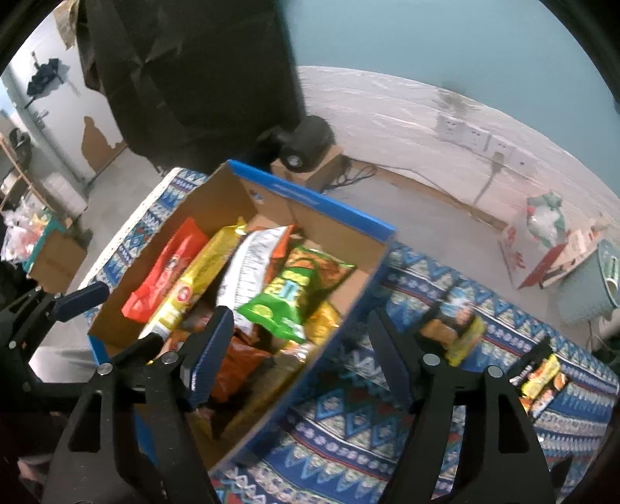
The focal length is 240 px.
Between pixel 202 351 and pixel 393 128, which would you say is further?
pixel 393 128

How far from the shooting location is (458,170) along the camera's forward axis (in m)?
0.631

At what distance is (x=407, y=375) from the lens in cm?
6.5

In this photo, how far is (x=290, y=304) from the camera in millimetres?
221

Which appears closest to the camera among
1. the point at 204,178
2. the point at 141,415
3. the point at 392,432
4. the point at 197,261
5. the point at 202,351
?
the point at 202,351

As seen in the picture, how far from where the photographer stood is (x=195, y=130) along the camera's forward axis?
539mm

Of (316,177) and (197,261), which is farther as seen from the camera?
(316,177)

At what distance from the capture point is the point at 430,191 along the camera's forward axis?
0.770 meters

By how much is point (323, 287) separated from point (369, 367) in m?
0.103

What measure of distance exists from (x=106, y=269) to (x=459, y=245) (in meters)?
0.985

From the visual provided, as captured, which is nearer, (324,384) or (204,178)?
(324,384)

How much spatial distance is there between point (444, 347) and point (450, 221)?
68.9 centimetres

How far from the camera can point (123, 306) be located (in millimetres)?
236

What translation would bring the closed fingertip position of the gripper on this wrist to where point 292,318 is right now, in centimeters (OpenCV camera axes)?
(-0.8, 2.6, 8.9)

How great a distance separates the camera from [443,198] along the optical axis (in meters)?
0.751

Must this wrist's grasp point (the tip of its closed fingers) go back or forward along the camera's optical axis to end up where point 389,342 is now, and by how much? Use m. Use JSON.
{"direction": "back", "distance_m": 0.046}

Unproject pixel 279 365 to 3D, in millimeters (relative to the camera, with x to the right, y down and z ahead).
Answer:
(-18, 101, 195)

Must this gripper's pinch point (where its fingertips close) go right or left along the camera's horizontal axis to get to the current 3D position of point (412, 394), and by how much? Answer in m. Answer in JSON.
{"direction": "right", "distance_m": 0.034}

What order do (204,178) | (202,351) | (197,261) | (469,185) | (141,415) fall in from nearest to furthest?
(202,351) → (141,415) → (197,261) → (204,178) → (469,185)

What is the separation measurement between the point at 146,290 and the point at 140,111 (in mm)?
535

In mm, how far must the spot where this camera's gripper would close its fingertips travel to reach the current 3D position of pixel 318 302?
137

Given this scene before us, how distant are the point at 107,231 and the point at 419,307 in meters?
1.593

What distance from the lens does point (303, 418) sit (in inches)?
8.27

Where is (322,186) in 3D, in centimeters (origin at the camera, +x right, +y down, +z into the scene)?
(8.3, -23.9, 86.4)

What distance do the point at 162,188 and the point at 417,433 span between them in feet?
1.930

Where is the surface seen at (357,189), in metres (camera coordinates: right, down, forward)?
(0.212, -0.229, 0.857)

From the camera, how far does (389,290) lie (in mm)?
266
